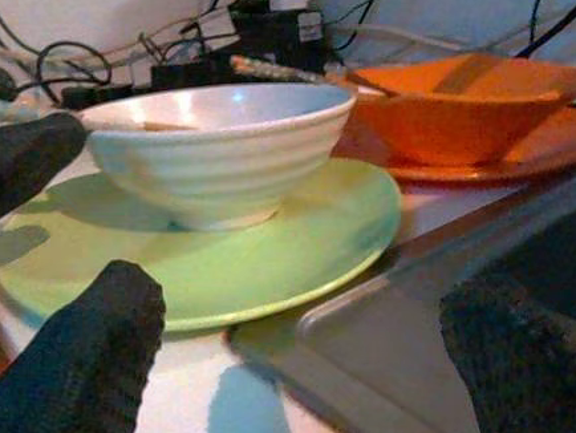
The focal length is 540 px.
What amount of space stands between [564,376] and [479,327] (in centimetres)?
2.0

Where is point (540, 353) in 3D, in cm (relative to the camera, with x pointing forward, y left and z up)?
(7.4, -3.5, -1.9)

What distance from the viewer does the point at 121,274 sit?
0.303 feet

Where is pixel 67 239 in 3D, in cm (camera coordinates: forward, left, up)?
(28.5, 12.0, -1.3)

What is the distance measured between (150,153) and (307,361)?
11.6 cm

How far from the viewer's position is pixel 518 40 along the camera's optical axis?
522mm

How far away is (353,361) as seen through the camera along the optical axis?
18.4 centimetres

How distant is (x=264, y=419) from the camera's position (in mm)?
160

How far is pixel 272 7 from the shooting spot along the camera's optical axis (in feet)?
2.266

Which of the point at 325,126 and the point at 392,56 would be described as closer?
the point at 325,126

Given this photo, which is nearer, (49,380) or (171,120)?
(49,380)

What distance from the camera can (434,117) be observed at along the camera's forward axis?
328 millimetres

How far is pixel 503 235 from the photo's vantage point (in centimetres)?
28.3

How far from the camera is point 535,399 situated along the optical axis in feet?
0.243

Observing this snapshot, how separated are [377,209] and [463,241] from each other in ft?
0.155

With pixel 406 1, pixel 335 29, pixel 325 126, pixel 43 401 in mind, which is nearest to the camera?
pixel 43 401

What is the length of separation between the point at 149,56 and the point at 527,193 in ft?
2.011

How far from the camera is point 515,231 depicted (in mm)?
287

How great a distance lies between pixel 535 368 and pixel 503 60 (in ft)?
1.374

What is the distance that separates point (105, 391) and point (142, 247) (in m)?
0.213

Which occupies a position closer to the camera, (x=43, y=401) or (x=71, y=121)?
(x=43, y=401)

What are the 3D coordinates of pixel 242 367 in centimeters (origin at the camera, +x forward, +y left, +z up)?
(18.5, 1.6, -5.3)

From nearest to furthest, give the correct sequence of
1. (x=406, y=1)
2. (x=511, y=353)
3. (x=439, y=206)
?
(x=511, y=353) < (x=439, y=206) < (x=406, y=1)
